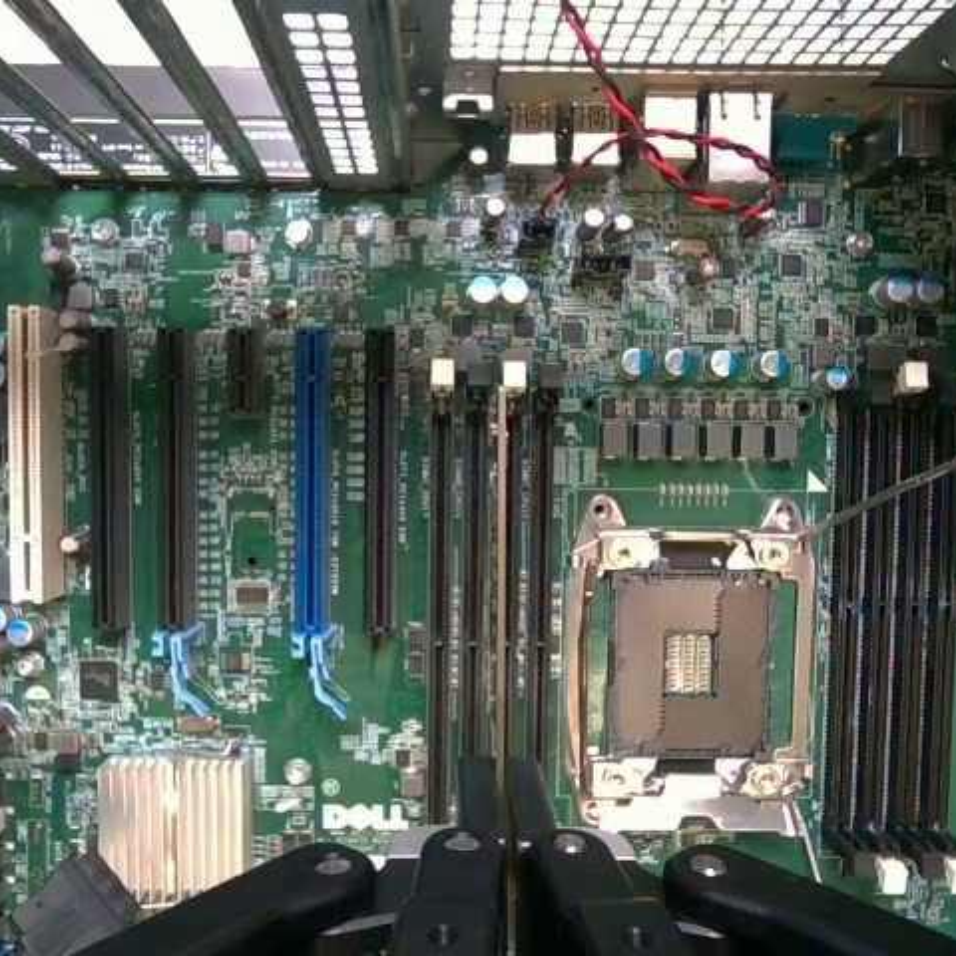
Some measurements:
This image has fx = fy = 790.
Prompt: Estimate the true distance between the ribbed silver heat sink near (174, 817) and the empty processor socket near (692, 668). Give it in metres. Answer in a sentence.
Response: My estimate is 0.166 m.

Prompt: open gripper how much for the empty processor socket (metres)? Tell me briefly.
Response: 0.049 m

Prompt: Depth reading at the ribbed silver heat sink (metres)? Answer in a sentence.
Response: Its depth is about 0.239 m.

